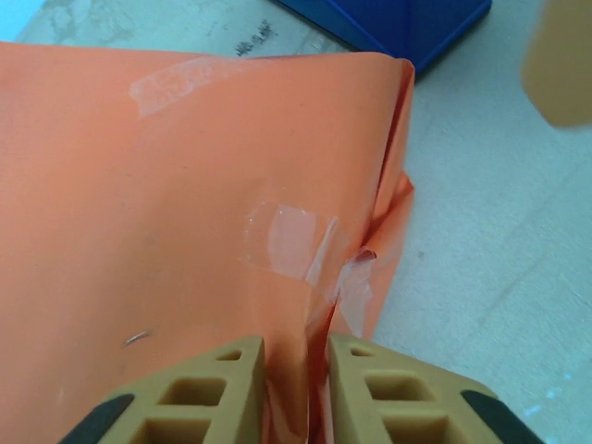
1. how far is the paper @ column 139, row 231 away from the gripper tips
around 6.0 centimeters
